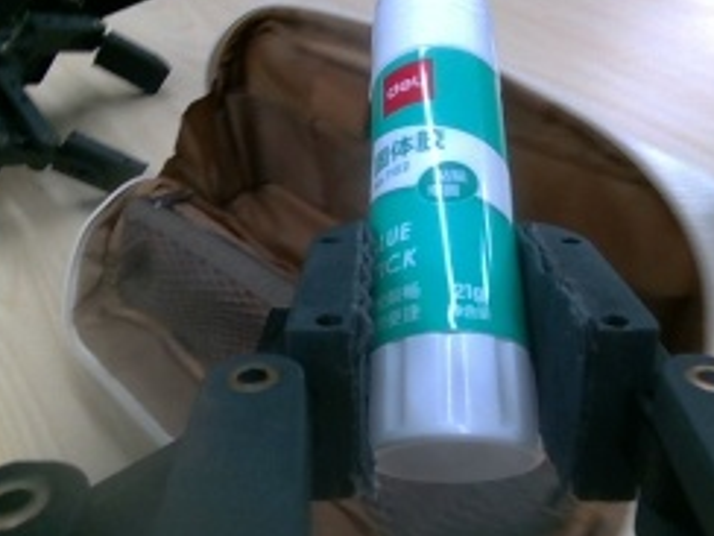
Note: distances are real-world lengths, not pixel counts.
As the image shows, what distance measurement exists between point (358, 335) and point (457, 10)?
0.326ft

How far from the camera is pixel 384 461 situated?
89 mm

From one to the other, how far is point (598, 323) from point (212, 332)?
17.4 cm

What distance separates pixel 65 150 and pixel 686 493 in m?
0.309

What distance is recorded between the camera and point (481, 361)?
0.285 ft

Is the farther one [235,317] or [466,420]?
[235,317]

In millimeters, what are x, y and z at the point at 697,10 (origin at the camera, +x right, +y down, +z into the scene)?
(225, -169, 398)

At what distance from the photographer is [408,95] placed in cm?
12.4

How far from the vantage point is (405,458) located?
0.087 m

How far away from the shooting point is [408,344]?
8.9cm

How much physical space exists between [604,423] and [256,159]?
243 millimetres

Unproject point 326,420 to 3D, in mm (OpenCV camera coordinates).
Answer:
(-3, 18, 77)

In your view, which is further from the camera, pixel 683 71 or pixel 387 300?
pixel 683 71

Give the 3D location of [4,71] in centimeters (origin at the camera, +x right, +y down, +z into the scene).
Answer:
(-16.7, -9.3, 30.5)

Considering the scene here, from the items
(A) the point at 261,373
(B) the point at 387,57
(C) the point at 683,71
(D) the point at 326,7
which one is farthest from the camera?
(D) the point at 326,7

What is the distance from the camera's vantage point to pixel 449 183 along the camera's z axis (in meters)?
0.104

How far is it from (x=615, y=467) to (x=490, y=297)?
2.8 centimetres

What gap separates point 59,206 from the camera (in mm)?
340

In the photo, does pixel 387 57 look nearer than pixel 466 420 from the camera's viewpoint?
No

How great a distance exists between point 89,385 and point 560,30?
0.340 meters

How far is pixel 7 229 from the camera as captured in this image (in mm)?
332

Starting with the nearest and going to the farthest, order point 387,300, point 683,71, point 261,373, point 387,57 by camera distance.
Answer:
point 261,373 < point 387,300 < point 387,57 < point 683,71

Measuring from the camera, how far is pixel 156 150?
1.197 feet
